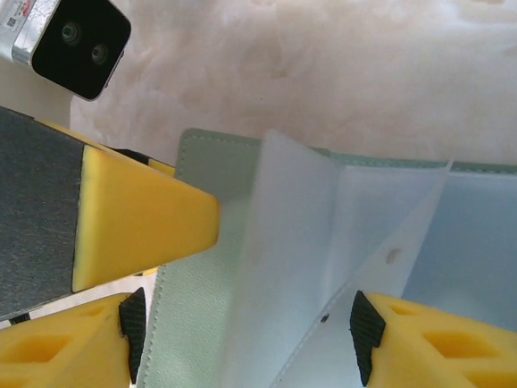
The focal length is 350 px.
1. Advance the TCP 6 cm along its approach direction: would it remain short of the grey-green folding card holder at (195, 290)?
No.
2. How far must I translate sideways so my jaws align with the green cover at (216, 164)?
Left: 1.1 cm.
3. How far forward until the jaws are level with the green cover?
5.3 cm.
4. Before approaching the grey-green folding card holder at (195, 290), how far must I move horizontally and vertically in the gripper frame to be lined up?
Left: 1.9 cm, down: 2.2 cm.
